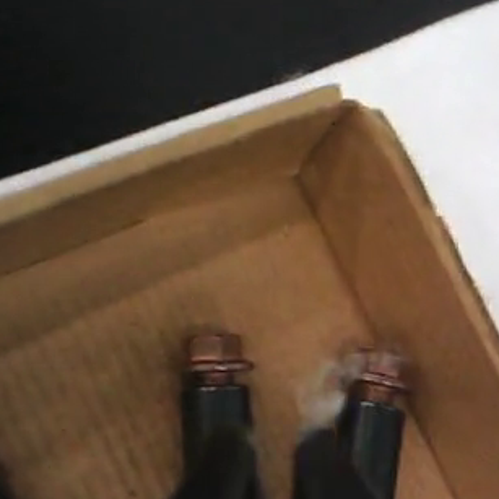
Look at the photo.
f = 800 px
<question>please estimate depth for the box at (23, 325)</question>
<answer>8.0 in</answer>
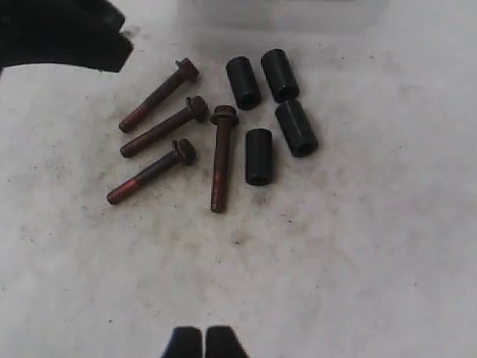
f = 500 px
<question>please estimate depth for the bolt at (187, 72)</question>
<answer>14.6 in</answer>
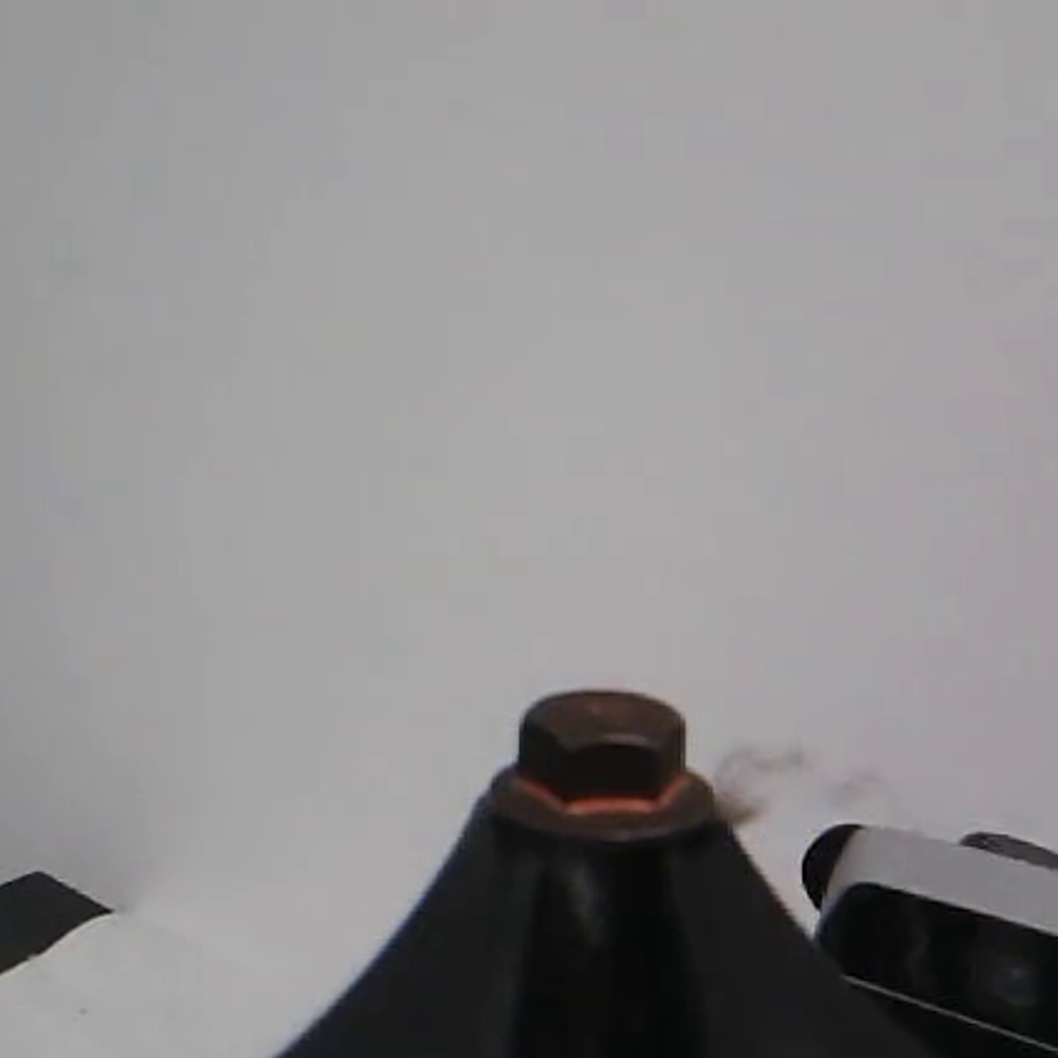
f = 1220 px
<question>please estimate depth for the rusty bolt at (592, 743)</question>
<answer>4.3 in</answer>
